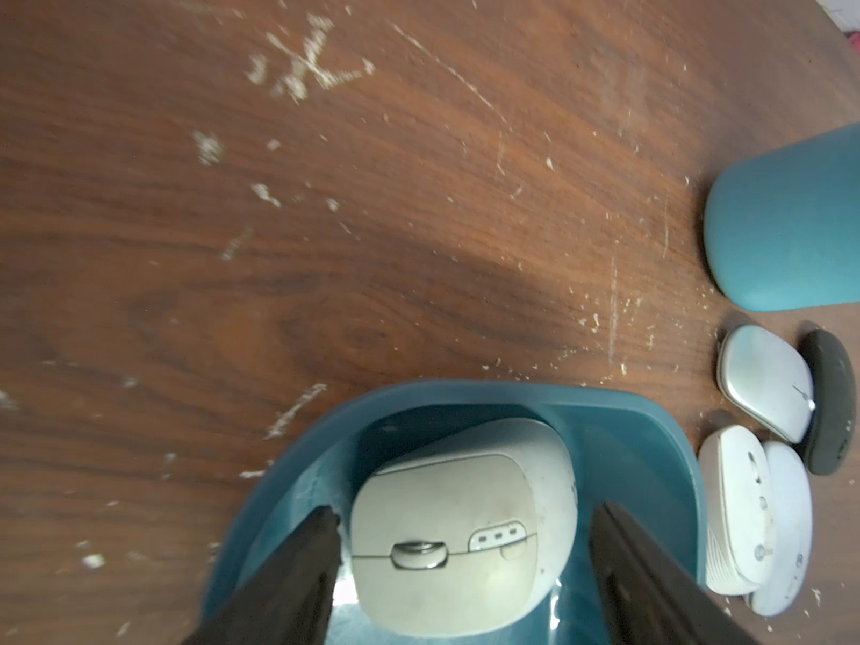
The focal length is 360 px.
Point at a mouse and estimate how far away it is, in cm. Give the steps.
Position in the image: (463, 514)
Edge pixels: (351, 558), (577, 506)
Size in the image = sqrt((577 - 351)**2 + (558 - 506)**2) = 232 px
True size ~ 8.2 cm
Depth = focal length * true size / size in the image = 360 * 8.2 / 232 = 12.7 cm
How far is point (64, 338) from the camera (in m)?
0.110
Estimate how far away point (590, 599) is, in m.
0.167
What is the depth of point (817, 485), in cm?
30.9
